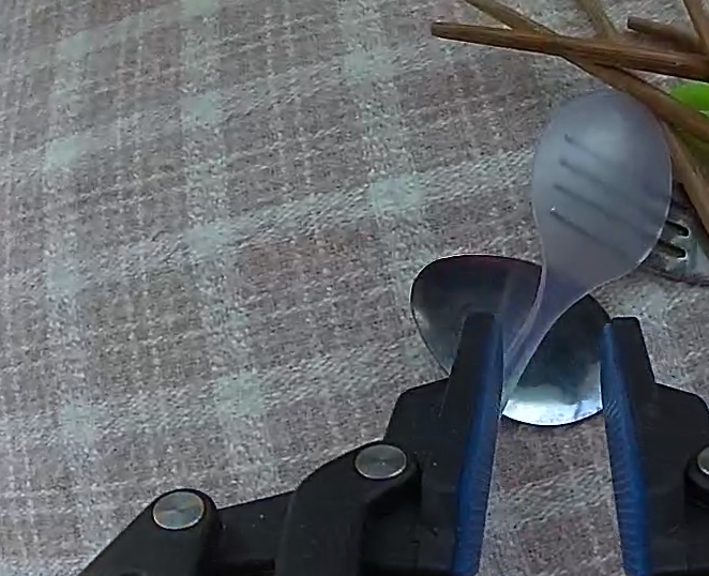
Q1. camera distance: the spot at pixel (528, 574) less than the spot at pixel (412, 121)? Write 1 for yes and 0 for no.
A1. 1

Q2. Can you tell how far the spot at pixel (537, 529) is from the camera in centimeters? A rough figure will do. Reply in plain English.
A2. The distance from the camera to the spot at pixel (537, 529) is 14 cm.

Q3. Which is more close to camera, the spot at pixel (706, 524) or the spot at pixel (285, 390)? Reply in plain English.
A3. Checking the spot at pixel (706, 524) against the spot at pixel (285, 390), the one with less depth is the spot at pixel (706, 524).

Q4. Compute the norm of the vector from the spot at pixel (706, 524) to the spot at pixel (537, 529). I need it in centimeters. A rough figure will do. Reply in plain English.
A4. The distance from the spot at pixel (706, 524) to the spot at pixel (537, 529) is 7 cm.

